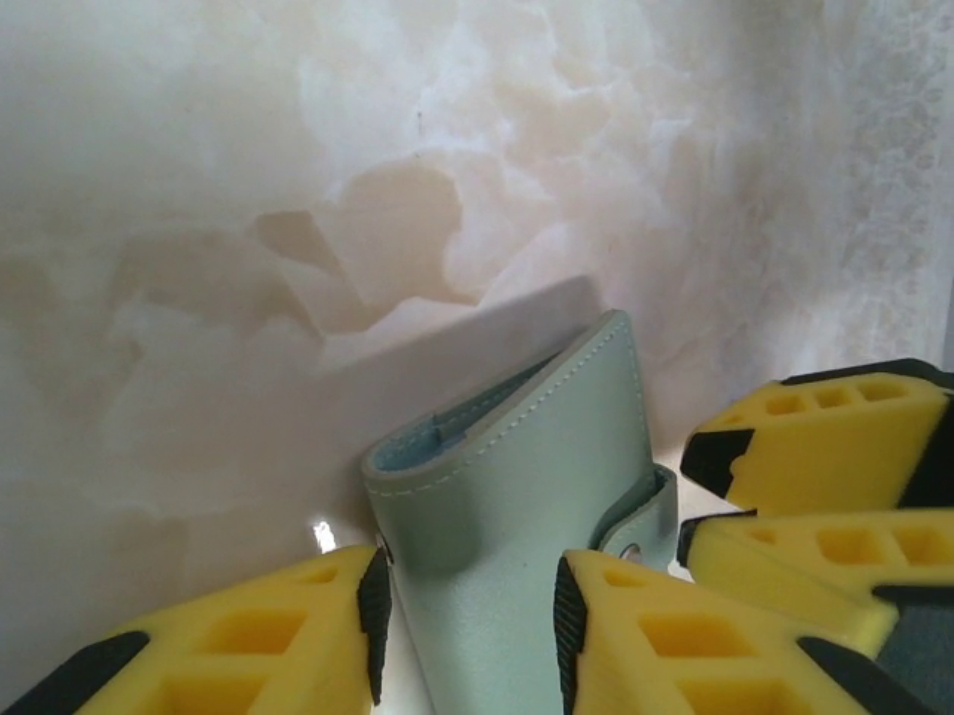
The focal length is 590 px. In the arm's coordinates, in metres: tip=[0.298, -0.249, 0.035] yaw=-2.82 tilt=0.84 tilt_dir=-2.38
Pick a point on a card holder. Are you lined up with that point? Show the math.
Card holder: pixel (534, 468)
Where the gripper would land if it went straight down: (456, 568)
Offset right in the image ~ 0.019 m
Offset up in the image ~ 0.013 m
Image right, in the arm's axes = (cos(yaw), sin(yaw)) = (cos(-2.82), sin(-2.82)) = (-0.949, -0.316)
Image up, in the arm's axes = (-sin(yaw), cos(yaw)) = (0.316, -0.949)
Move = offset right * image right + offset up * image up = 0.019 * (-0.949, -0.316) + 0.013 * (0.316, -0.949) = (-0.014, -0.018) m
Target = tip + move = (0.298, -0.249) + (-0.014, -0.018) = (0.284, -0.267) m
Distance to move = sqrt((-0.014)**2 + (-0.018)**2) = 0.023 m
Lined up (within 0.02 m)? 0.023 >= 0.02, so no
